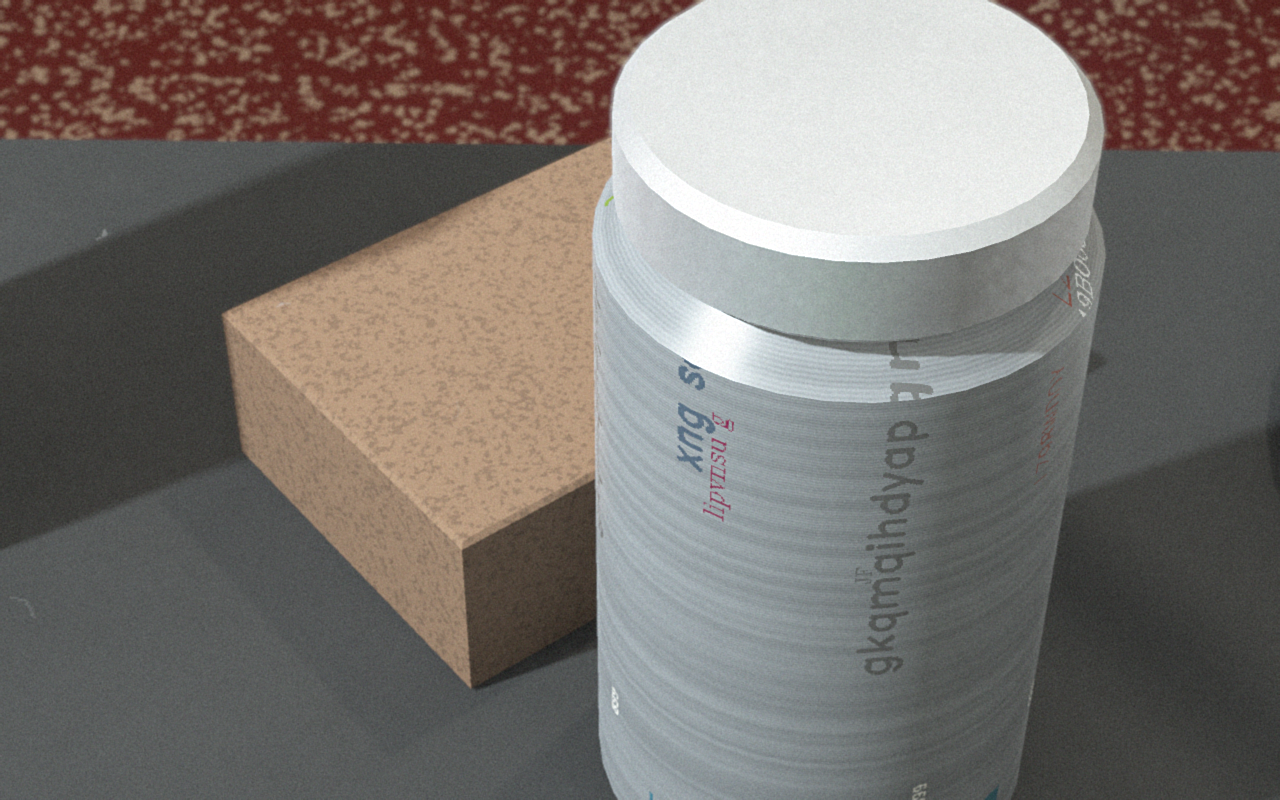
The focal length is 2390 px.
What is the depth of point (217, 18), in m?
2.065
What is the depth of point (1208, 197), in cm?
45.8
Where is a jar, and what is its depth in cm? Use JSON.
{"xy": [836, 395], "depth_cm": 26.6}
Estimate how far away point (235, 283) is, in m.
0.437
